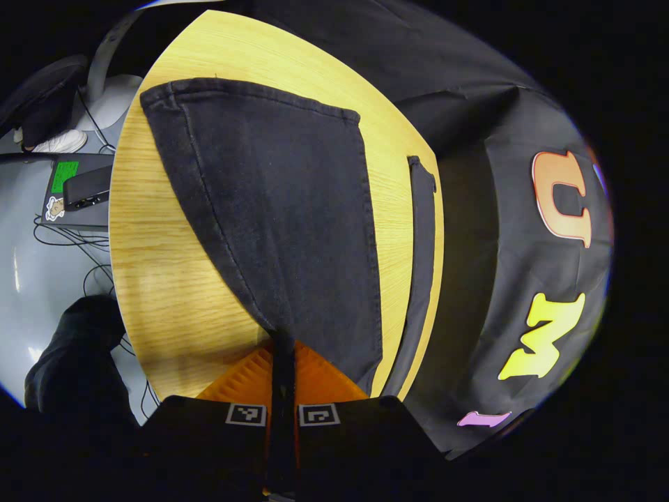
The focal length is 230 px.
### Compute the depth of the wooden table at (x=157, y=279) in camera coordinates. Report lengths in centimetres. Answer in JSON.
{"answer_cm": 8.2}

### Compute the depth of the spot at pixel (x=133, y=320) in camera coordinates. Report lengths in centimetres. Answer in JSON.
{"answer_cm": 7.0}

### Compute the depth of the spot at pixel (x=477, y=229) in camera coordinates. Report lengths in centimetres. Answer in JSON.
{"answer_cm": 67.1}

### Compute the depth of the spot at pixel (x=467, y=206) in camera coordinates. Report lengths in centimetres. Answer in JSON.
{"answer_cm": 69.0}

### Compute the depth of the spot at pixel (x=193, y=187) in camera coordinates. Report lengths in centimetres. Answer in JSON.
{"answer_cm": 9.1}

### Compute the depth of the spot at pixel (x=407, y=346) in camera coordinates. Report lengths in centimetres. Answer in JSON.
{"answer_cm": 44.4}

